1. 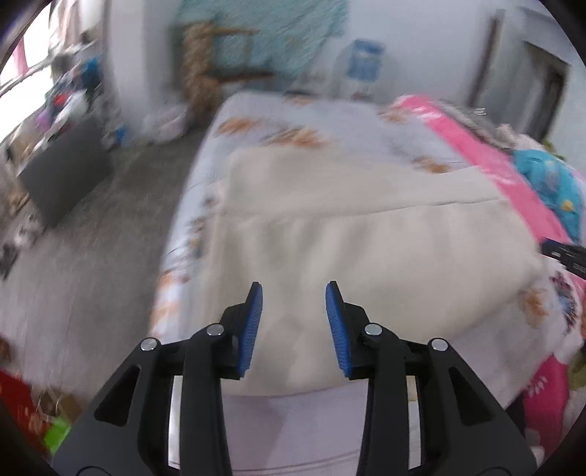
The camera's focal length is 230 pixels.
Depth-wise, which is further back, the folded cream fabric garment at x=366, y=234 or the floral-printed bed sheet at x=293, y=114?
the floral-printed bed sheet
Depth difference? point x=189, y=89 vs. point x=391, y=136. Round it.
89 centimeters
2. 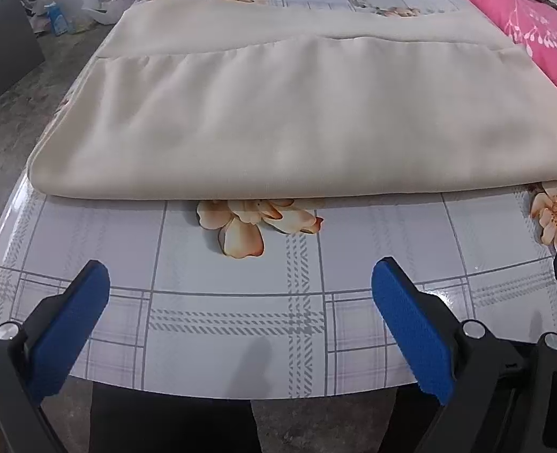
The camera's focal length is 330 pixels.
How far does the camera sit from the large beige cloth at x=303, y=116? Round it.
22 centimeters
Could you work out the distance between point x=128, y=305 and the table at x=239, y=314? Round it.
7 centimeters
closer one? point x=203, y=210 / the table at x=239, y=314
the table at x=239, y=314
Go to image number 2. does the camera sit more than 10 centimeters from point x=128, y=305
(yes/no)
yes
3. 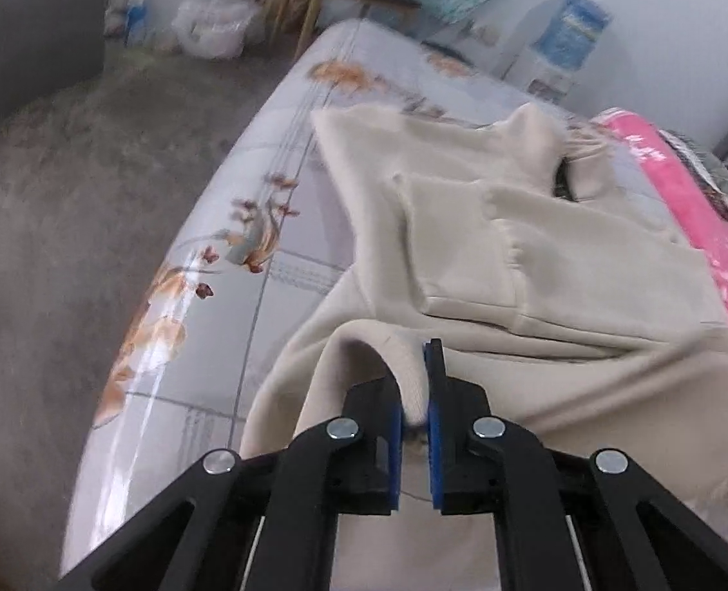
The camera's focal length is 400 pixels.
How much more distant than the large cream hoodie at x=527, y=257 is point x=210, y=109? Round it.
80 centimeters
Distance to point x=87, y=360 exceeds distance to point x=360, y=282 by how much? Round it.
37 centimeters
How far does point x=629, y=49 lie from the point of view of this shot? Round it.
143 centimeters
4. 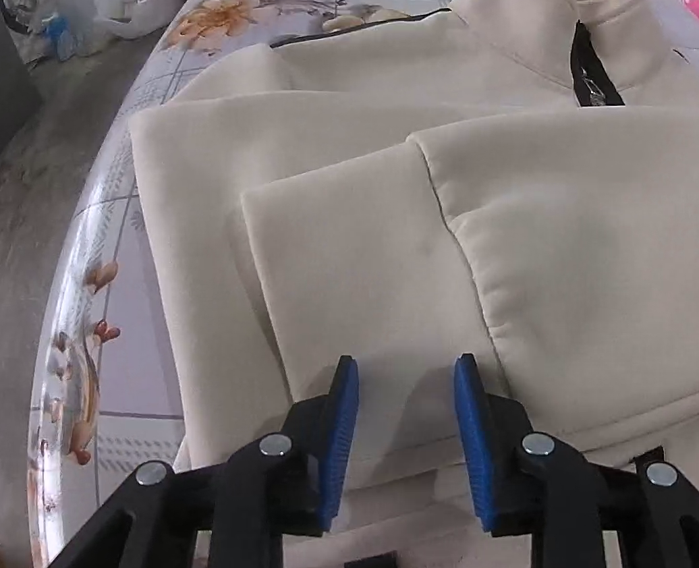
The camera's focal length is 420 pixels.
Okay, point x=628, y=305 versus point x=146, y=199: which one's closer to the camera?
point x=628, y=305
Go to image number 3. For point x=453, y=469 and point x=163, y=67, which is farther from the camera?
point x=163, y=67
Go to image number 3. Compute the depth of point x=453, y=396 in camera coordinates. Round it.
9 centimeters
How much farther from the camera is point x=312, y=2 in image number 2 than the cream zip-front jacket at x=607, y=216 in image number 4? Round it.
23 centimeters
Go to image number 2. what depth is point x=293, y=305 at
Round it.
19 centimeters
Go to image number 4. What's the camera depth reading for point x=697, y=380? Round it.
11 centimeters
